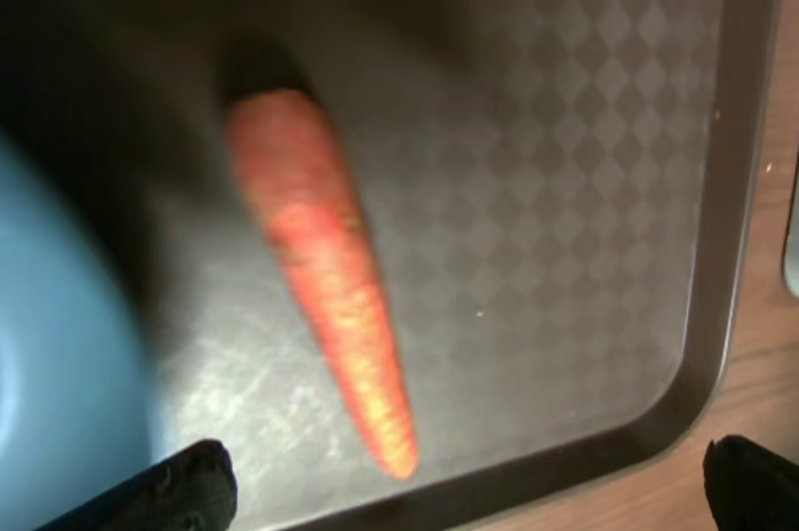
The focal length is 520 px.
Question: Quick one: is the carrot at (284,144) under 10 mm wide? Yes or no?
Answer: No.

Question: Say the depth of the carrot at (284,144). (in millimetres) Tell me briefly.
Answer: Maybe 125 mm.

